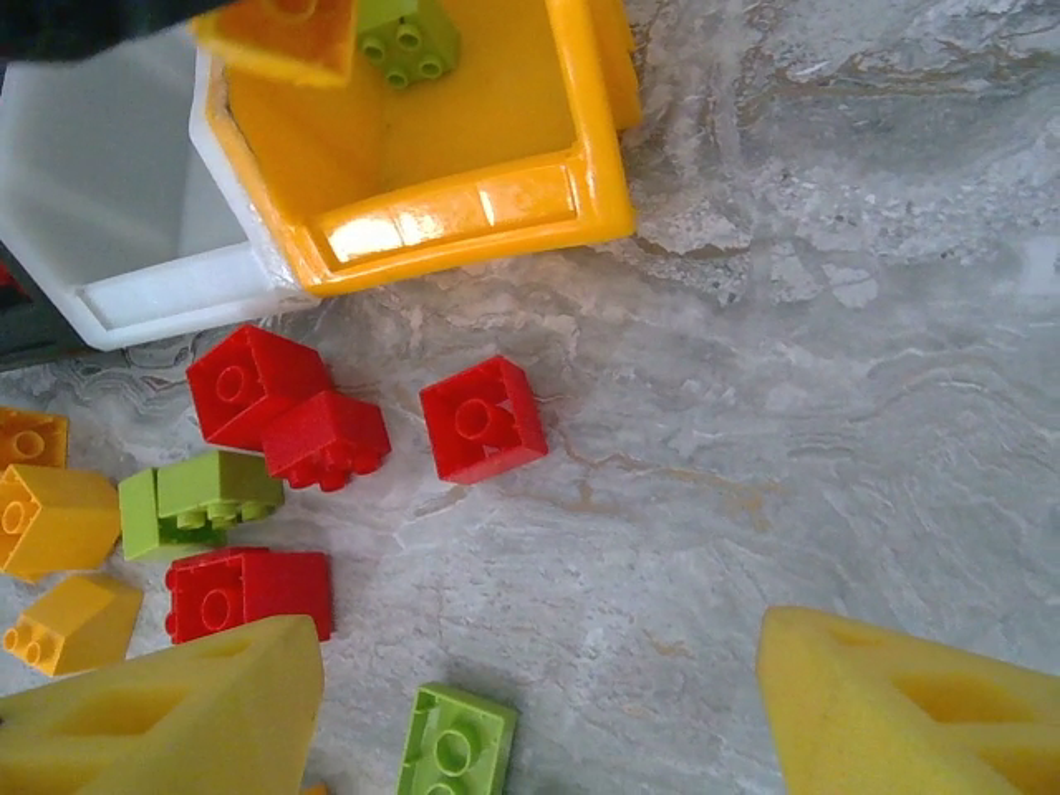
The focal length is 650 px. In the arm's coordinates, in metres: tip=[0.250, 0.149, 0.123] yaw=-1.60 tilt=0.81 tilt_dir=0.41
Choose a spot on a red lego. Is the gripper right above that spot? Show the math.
Red lego: pixel (482, 418)
Where the gripper would land: (693, 608)
Offset right in the picture ~ -0.059 m
Offset up in the picture ~ 0.060 m
Picture right, in the arm's axes = (cos(yaw), sin(yaw)) = (cos(-1.60), sin(-1.60)) = (-0.029, -1.000)
Picture up, in the arm's axes = (-sin(yaw), cos(yaw)) = (1.000, -0.029)
Move = offset right * picture right + offset up * picture up = -0.059 * (-0.029, -1.000) + 0.060 * (1.000, -0.029) = (0.062, 0.057) m
Goal = tip + move = (0.250, 0.149) + (0.062, 0.057) = (0.312, 0.206) m
Length of the move = sqrt(0.062**2 + 0.057**2) = 0.084 m
Lined up (within 0.02 m)? 0.084 >= 0.02, so no
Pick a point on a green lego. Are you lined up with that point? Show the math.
Green lego: pixel (459, 746)
Where the gripper would land: (693, 608)
Offset right in the picture ~ -0.073 m
Offset up in the picture ~ -0.040 m
Picture right, in the arm's axes = (cos(yaw), sin(yaw)) = (cos(-1.60), sin(-1.60)) = (-0.029, -1.000)
Picture up, in the arm's axes = (-sin(yaw), cos(yaw)) = (1.000, -0.029)
Move = offset right * picture right + offset up * picture up = -0.073 * (-0.029, -1.000) + (-0.040) * (1.000, -0.029) = (-0.038, 0.074) m
Goal = tip + move = (0.250, 0.149) + (-0.038, 0.074) = (0.212, 0.223) m
Length of the move = sqrt((-0.038)**2 + 0.074**2) = 0.083 m
Lined up (within 0.02 m)? 0.083 >= 0.02, so no
